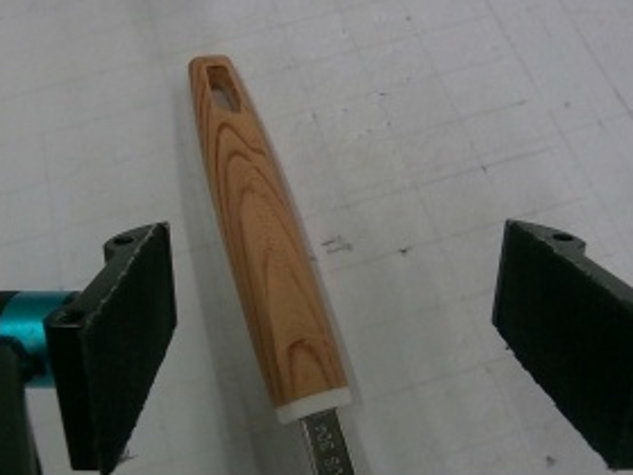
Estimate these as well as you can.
how far away is the surface at x=100, y=110 from the camera in this shot
Measure in centimetres. Just the number.

17.2

From this vantage point, how far off is the surface at x=479, y=380? Measure in centimetres. Just the number.

14.2

How far is the surface at x=105, y=62 from me, looking through this camera? Measure in centimetres. Just the number.

17.9

What depth would a depth sensor at the camera report for the surface at x=532, y=82? Measure in centimetres. Just the number.

17.7

What is the depth value of the surface at x=475, y=201? Measure in centimetres. Just the number.

16.1

Guess how far the surface at x=495, y=107 is from the lens. Measure in centimetres. Just the number.

17.4

